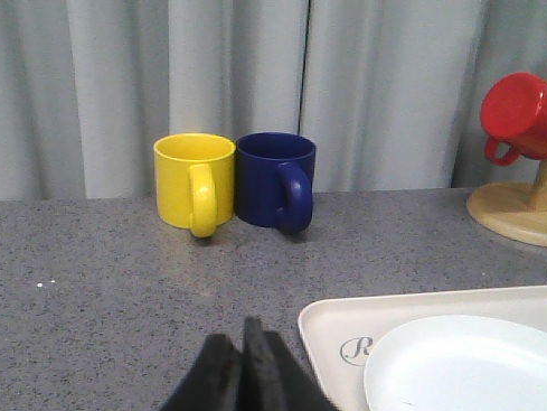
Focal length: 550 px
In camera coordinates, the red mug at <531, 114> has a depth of 51 centimeters.
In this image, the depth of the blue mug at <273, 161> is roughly 57 centimeters.
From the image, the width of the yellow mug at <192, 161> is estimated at 8 centimeters.
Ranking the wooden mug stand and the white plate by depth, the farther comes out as the wooden mug stand.
